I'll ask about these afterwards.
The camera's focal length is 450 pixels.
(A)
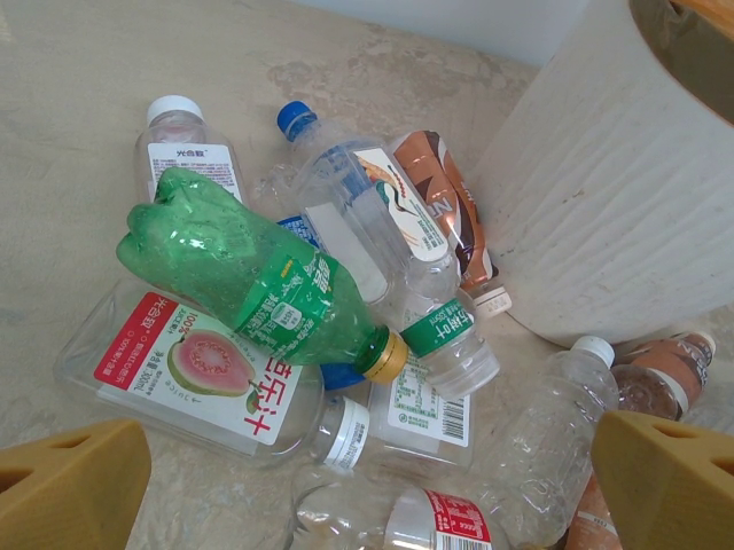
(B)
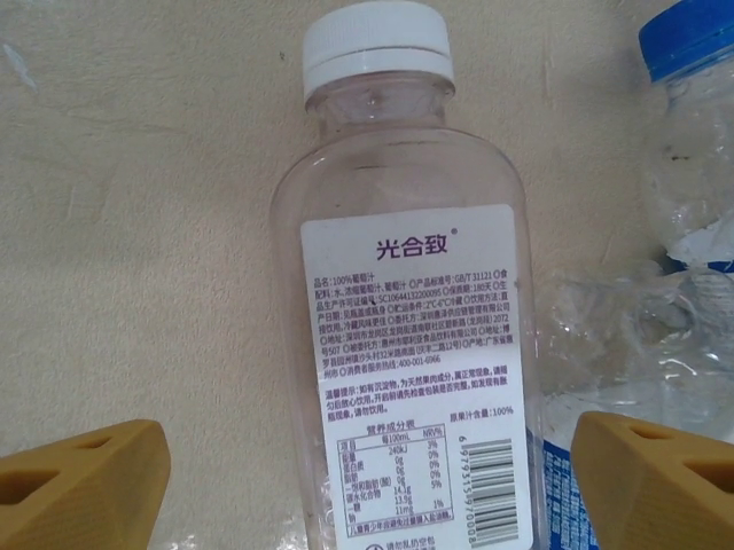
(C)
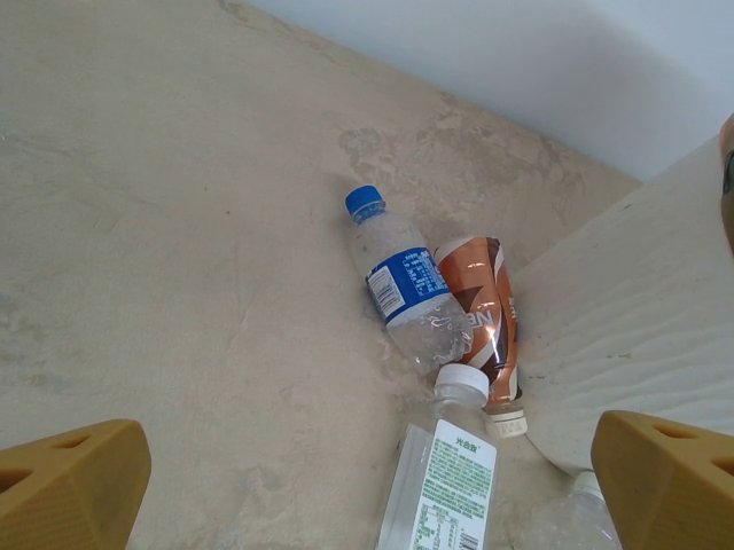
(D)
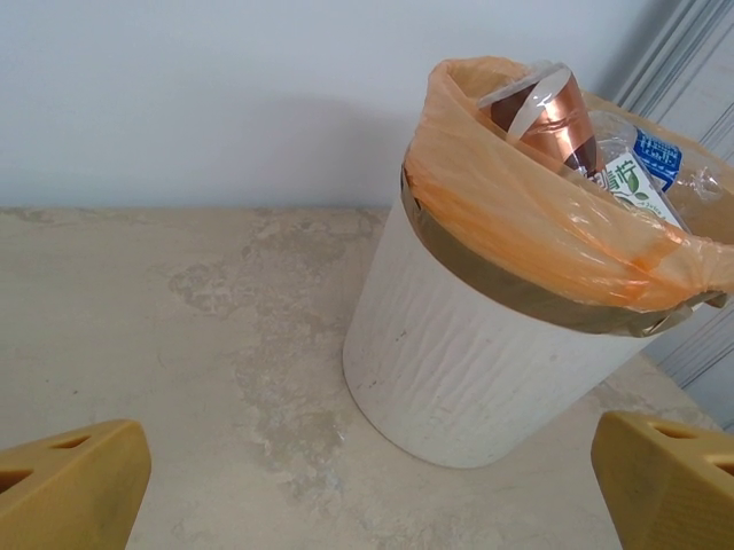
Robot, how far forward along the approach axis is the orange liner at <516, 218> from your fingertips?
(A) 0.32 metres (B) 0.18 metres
(B)

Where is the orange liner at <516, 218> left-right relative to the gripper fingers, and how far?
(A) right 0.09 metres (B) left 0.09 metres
(A)

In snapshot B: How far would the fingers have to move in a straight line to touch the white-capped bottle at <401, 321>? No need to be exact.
0.03 metres.

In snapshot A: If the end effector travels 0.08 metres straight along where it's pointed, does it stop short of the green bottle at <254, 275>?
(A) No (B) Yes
(B)

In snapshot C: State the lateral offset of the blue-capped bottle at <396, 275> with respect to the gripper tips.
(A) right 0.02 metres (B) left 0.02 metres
(A)

